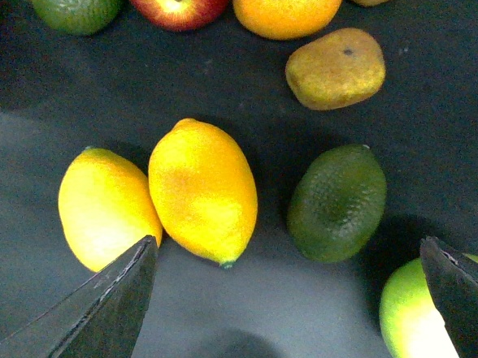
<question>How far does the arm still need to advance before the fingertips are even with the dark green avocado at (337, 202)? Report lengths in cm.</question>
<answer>8.2 cm</answer>
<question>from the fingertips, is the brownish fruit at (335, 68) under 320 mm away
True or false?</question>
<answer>True</answer>
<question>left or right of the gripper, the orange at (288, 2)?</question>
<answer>Right</answer>
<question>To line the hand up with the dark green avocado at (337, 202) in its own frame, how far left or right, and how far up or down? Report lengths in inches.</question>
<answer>Right by 1.5 in and down by 1.5 in</answer>
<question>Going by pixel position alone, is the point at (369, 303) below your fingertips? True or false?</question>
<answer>True</answer>
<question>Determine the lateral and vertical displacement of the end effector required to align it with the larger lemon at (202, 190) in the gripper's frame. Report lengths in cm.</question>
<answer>Left by 4.2 cm and down by 3.2 cm</answer>
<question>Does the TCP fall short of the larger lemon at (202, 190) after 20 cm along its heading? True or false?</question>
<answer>False</answer>
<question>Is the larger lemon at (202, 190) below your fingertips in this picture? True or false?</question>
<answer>False</answer>
